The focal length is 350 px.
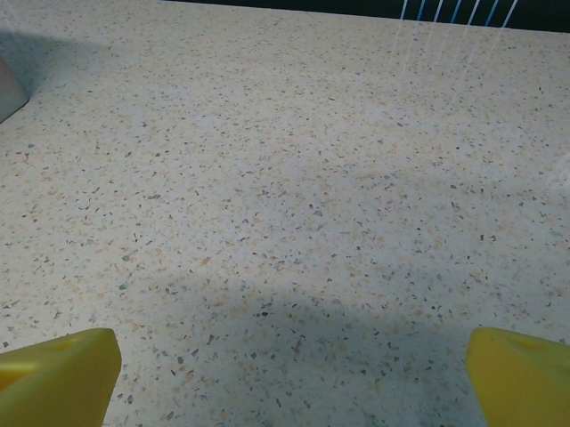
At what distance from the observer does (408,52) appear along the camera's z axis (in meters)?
0.330

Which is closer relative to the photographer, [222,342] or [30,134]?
[222,342]

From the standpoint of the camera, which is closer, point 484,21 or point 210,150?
point 210,150

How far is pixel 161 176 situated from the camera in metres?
0.227

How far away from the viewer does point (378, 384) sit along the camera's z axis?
15.1cm

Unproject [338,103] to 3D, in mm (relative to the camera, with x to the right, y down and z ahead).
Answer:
(42, -91, 278)

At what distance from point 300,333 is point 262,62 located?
24.8 cm

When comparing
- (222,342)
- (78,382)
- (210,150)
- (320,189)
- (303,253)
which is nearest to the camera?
(78,382)

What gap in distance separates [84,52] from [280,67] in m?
0.186

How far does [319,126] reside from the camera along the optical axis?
0.259 m

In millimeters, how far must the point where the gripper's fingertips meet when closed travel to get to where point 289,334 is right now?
75

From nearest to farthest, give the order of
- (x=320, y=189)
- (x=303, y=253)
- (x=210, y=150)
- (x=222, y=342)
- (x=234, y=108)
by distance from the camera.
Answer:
1. (x=222, y=342)
2. (x=303, y=253)
3. (x=320, y=189)
4. (x=210, y=150)
5. (x=234, y=108)

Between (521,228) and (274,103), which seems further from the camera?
(274,103)

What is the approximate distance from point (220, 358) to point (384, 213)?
0.123 meters

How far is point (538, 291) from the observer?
0.588ft

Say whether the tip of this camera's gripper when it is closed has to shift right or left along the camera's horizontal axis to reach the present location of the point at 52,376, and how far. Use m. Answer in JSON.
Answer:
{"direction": "left", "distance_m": 0.049}

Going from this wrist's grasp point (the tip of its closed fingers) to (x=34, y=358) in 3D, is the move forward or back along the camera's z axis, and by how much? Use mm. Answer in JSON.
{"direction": "back", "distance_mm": 19}

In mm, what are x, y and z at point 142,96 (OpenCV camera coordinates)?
(-117, -98, 281)

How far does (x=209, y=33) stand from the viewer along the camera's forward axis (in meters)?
0.349

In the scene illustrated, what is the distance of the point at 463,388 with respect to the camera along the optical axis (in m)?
0.151

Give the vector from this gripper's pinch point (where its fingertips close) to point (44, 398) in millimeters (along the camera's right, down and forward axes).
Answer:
(-49, 1, -25)

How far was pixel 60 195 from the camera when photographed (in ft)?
0.709

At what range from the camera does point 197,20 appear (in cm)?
36.5

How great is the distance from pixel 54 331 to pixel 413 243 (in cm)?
19.0

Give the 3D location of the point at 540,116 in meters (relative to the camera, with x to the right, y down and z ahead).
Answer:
(0.199, -0.079, 0.271)

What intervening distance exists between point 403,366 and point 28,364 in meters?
0.141

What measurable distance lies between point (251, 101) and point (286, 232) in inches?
5.12
